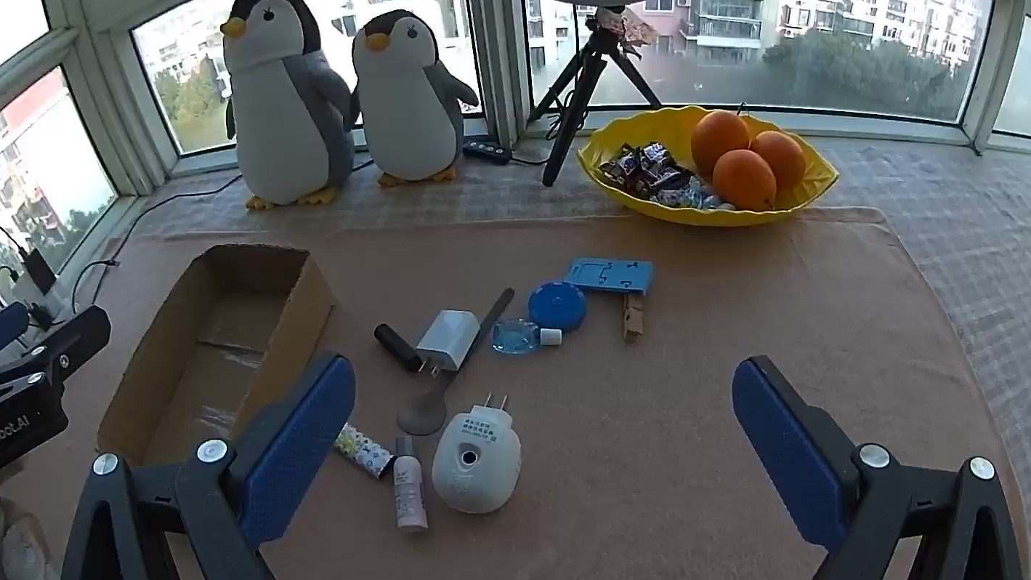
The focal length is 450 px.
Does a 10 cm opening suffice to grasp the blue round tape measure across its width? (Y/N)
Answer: Y
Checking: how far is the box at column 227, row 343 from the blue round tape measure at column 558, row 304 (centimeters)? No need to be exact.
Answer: 34 cm
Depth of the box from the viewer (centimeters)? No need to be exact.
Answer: 37 cm
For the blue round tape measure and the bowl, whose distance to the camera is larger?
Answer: The bowl
